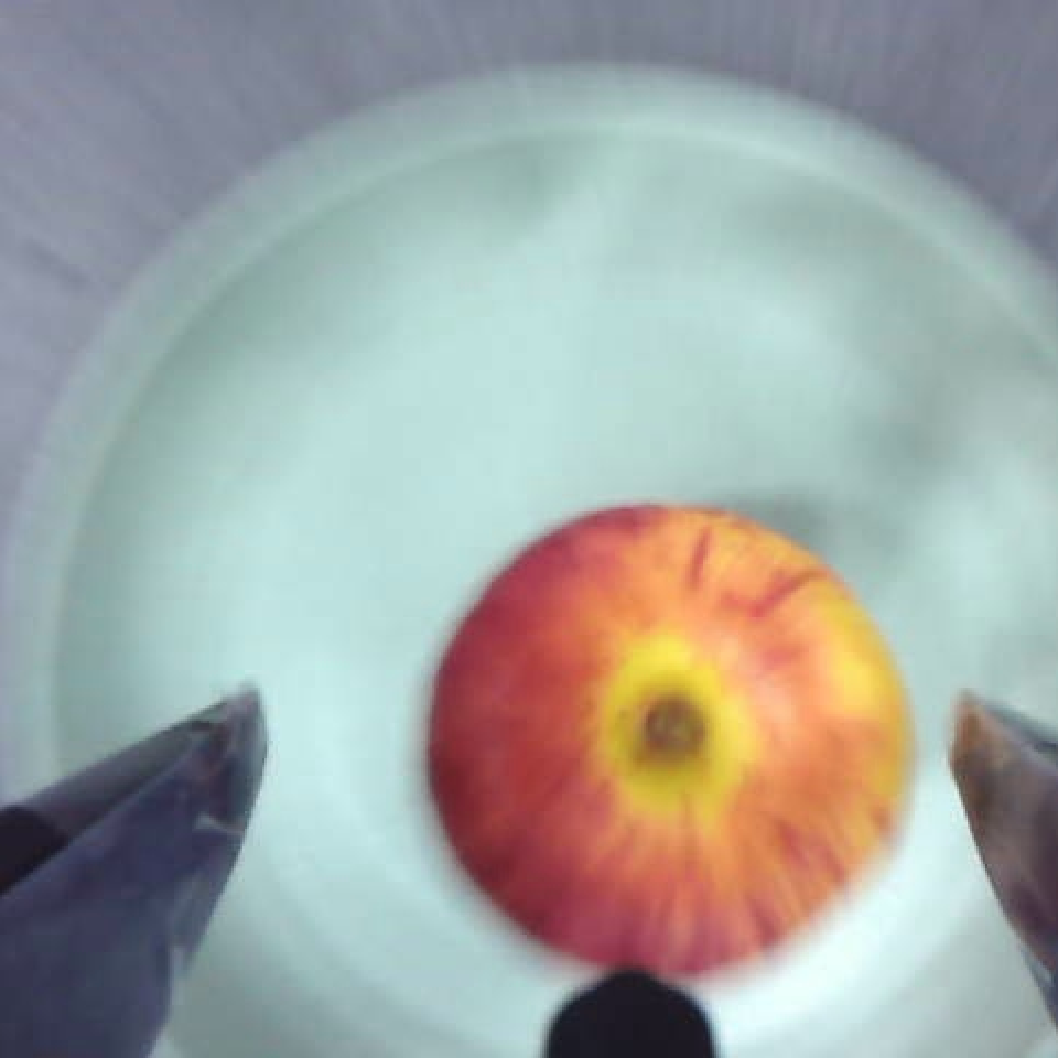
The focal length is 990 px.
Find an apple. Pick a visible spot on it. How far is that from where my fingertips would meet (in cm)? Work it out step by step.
Where the fingertips would meet: pixel (613, 717), depth ~ 13.4 cm
Apple: pixel (668, 754), depth ~ 11.6 cm
Ahead = object depth - fingertip depth = 11.6 - 13.4 = -1.8 cm
Right of the fingertips ~ 0.6 cm
Down from the fingertips ~ 0.1 cm
Straight-line distance = sqrt(ahead**2 + right**2 + down**2) = sqrt((-1.8)**2 + 0.6**2 + 0.1**2) = 1.9 cm
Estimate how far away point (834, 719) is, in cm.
11.6
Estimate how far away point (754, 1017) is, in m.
0.181
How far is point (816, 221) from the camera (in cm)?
18.8
